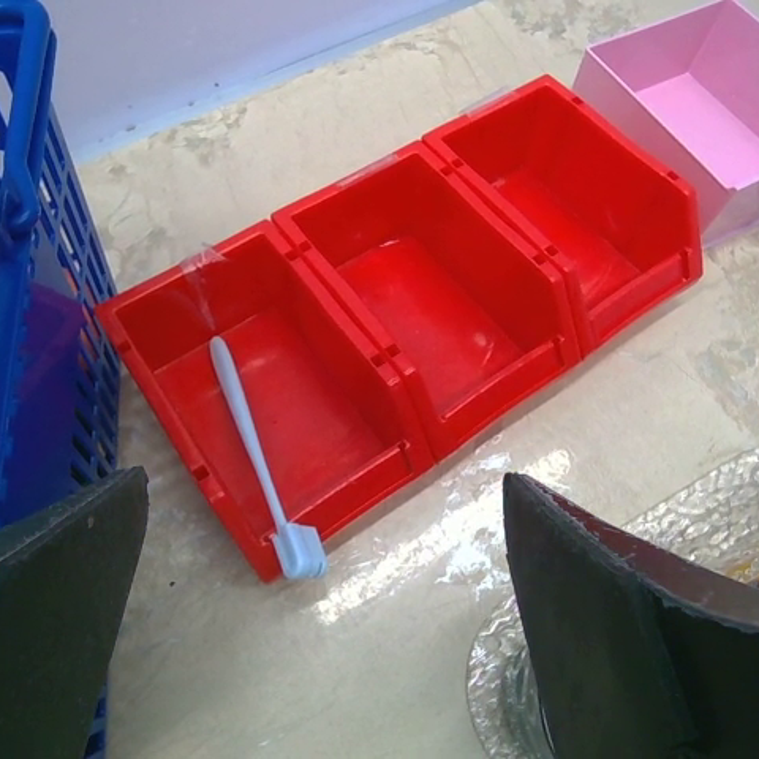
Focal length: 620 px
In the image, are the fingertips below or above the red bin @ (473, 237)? The fingertips appear below the red bin @ (473, 237) in the image.
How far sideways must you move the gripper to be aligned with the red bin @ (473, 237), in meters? 0.088 m to the right.
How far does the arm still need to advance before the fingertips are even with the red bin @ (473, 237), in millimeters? 263 mm from the fingertips.
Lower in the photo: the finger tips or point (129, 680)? In the photo, point (129, 680) appears lower than the finger tips.
